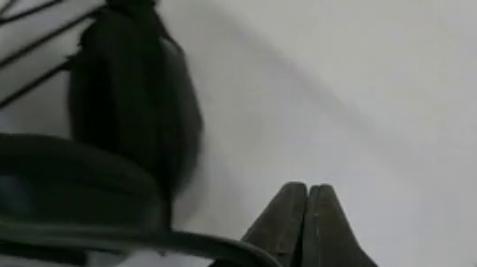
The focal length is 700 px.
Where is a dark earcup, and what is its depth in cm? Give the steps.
Pixel: (134, 109)
Edge pixels: (78, 51), (201, 129)
Size in the image = sqrt((201 - 78)**2 + (129 - 51)**2) = 146 px
Actual size ~ 7.0 cm
Distance = focal length * actual size / size in the image = 700 * 7.0 / 146 = 33.6 cm
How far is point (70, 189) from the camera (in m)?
0.267
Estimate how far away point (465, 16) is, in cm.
44.9
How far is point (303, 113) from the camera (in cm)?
41.3
